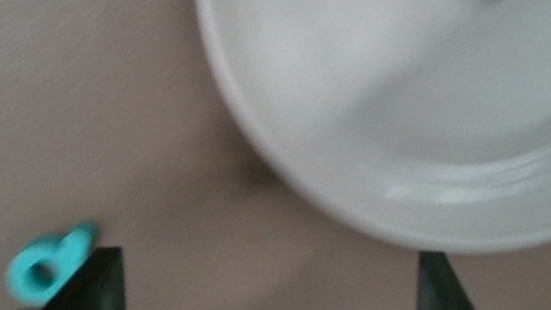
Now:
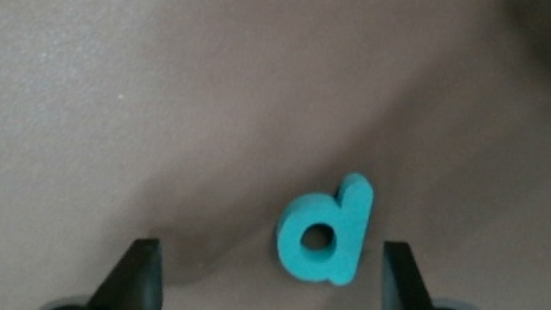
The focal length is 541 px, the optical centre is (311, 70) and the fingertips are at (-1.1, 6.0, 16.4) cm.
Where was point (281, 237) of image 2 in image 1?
[8, 272]
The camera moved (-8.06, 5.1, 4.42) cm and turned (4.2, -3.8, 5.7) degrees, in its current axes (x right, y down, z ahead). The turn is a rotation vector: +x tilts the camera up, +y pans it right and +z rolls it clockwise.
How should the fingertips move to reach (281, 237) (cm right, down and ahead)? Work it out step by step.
Match in image 1: (8, 272)
Lens distortion: small
With the camera's turn undone = (8, 272) rotated by (-4.2, 3.8, -5.7) degrees = (68, 339)
Parallax in x = 68 − 281 = -213 px
Pixels from centre = 68 − 311 = -243 px
Depth = (focal length × move right − pixels from centre × move ahead) / parallax = (541 × (-8.06) − (-243) × 4.42) / (-213) = (-4360.46 − (-1074.06)) / (-213) = -3286.4 / (-213) = 15.4 cm
Right of the camera = (x − centre x) × depth / focal length = (281 − 311) × 15.4 / 541 = -0.9 cm
Down from the camera = (y − centre y) × depth / focal length = (237 − 70) × 15.4 / 541 = 4.8 cm
From the fingertips = (right, down, depth) − fingertips = (-0.9, 4.8, 15.4) − (-1.1, 6.0, 16.4) = (0.2, -1.2, -1.0) cm
If I closed now, would that point be between the fingertips? maybe
